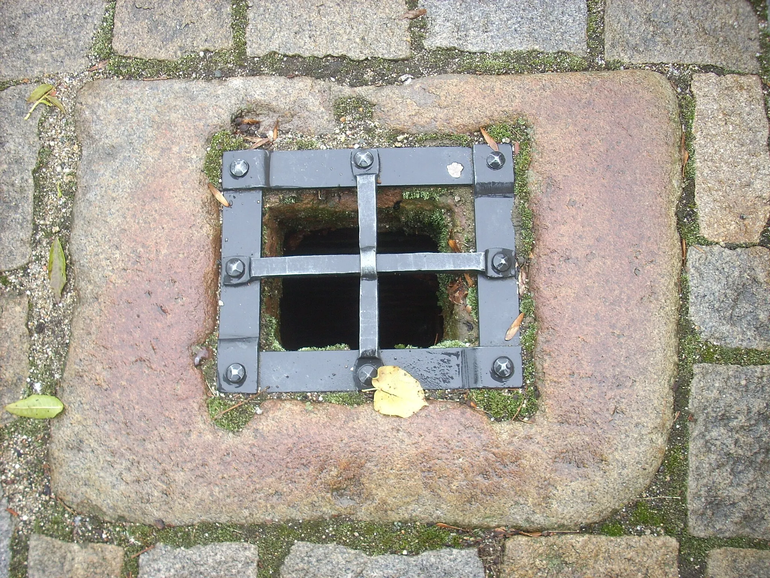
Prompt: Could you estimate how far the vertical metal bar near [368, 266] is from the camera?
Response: 701 mm

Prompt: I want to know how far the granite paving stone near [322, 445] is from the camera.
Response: 688 mm

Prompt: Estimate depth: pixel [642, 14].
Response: 759 mm

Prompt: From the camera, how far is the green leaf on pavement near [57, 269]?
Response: 725 mm

